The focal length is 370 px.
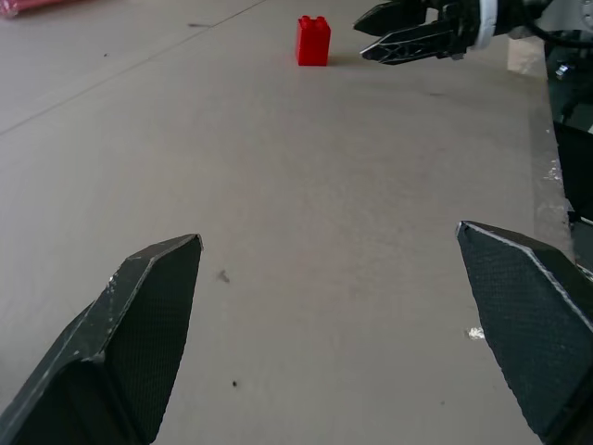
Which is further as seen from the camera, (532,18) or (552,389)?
(532,18)

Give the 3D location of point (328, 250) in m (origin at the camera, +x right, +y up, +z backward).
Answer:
(0.019, -0.016, -0.215)

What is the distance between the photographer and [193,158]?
0.269m

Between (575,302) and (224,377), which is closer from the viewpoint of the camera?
(575,302)

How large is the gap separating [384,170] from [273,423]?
192mm

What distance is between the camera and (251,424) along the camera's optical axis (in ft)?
0.478

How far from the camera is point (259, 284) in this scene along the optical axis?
19.5cm

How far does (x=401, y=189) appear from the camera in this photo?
26.0 cm

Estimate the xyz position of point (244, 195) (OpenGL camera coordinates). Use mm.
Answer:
(-35, 19, -245)

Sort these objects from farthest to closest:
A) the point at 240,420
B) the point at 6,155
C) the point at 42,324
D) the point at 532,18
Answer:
the point at 532,18, the point at 6,155, the point at 42,324, the point at 240,420

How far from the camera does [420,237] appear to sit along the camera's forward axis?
0.227 metres

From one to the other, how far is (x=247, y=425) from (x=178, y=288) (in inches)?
3.49

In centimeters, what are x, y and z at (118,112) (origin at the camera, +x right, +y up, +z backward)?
(-15.2, 9.5, -30.9)

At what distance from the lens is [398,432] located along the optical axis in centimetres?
14.5

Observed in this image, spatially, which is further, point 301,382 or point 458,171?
point 458,171

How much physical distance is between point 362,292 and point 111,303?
0.488ft

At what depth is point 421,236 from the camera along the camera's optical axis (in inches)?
8.98

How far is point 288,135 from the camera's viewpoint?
0.982 ft

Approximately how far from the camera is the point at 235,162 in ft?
0.884

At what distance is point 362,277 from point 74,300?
0.150m

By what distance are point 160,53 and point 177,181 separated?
229 mm

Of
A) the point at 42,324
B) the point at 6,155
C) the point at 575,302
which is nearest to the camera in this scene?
the point at 575,302

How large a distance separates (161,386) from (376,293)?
0.139 m
